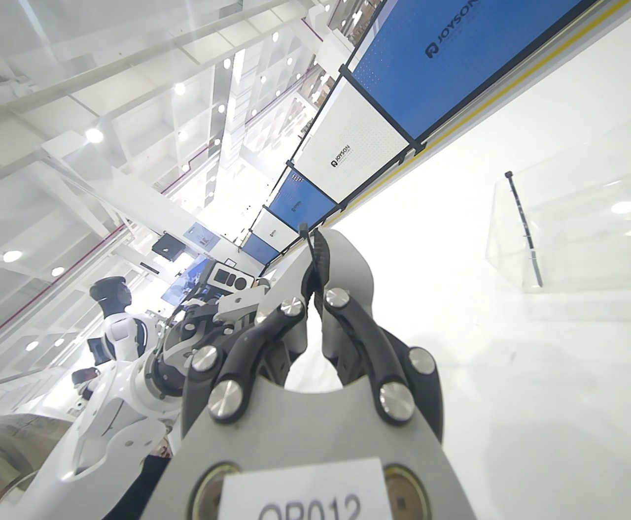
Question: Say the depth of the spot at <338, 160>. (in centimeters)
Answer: That's 274.7 centimeters.

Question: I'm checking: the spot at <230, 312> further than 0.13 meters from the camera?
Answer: yes

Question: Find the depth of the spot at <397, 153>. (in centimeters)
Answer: The depth is 242.2 centimeters.

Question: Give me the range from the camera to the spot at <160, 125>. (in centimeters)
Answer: Estimated at 372.4 centimeters.

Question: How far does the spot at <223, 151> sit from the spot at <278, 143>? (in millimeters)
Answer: About 1277 millimeters, straight-line.

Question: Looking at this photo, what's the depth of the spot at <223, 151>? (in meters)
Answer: Around 4.962 meters.

